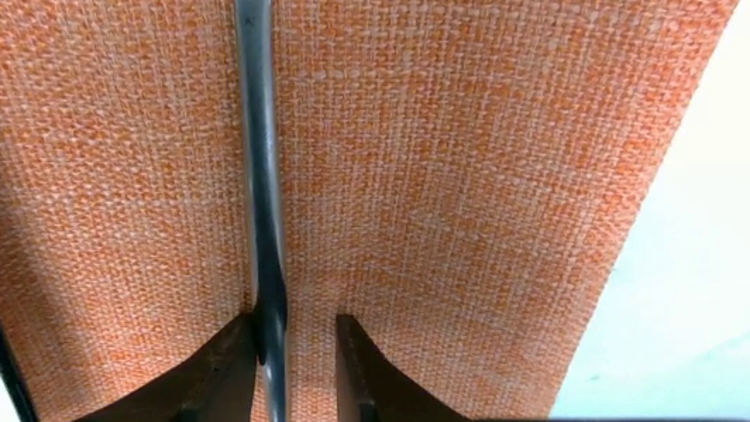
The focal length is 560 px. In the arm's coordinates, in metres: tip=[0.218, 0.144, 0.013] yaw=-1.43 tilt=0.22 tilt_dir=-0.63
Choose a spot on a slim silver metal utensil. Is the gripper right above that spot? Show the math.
Slim silver metal utensil: pixel (258, 133)
Going straight down, the gripper lands at: (293, 326)
Offset right in the picture ≈ -0.005 m
Offset up in the picture ≈ 0.061 m
Picture right, in the arm's axes = (cos(yaw), sin(yaw)) = (cos(-1.43), sin(-1.43)) = (0.140, -0.990)
Picture up, in the arm's axes = (-sin(yaw), cos(yaw)) = (0.990, 0.140)
Move = offset right * picture right + offset up * picture up = -0.005 * (0.140, -0.990) + 0.061 * (0.990, 0.140) = (0.060, 0.013) m
Target = tip + move = (0.218, 0.144) + (0.060, 0.013) = (0.278, 0.157) m
Length of the move = sqrt(0.060^2 + 0.013^2) = 0.061 m
Lined up (within 0.02 m)? 0.061 >= 0.02, so no
